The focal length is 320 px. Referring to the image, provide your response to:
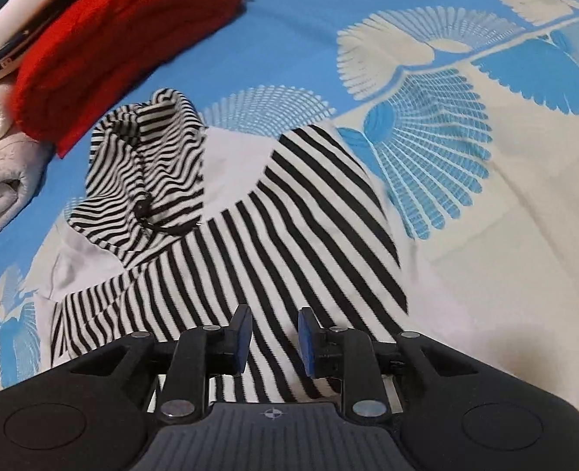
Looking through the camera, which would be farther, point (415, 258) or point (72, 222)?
point (72, 222)

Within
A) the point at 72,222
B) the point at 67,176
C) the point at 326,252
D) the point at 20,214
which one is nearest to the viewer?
the point at 326,252

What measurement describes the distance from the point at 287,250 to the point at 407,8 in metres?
0.396

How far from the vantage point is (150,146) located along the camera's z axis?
1.415ft

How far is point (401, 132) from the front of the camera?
275 millimetres

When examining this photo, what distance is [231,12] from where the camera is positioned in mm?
569

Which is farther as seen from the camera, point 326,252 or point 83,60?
point 83,60

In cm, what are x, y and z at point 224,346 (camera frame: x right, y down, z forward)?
(-1.9, 3.3, 9.3)

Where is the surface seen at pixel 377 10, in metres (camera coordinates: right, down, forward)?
(0.133, -0.332, 0.386)

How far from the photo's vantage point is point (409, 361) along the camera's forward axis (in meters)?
0.076

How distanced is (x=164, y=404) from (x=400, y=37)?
17.04 inches

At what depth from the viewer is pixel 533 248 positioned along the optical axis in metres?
0.183

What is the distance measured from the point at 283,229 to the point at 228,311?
3.18 inches

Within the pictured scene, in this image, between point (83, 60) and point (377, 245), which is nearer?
point (377, 245)

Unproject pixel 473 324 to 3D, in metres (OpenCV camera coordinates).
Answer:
(0.120, 0.057, 0.182)

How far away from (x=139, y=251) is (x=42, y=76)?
19.80 inches

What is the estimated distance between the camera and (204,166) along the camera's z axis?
1.117 feet

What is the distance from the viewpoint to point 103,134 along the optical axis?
462 millimetres

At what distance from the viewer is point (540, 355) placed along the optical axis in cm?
15.2

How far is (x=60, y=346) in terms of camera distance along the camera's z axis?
1.063 ft

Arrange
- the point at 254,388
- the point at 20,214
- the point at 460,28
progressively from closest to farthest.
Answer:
the point at 254,388
the point at 460,28
the point at 20,214

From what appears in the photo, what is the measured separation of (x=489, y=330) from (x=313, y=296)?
128mm

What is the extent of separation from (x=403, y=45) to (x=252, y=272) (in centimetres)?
31.6
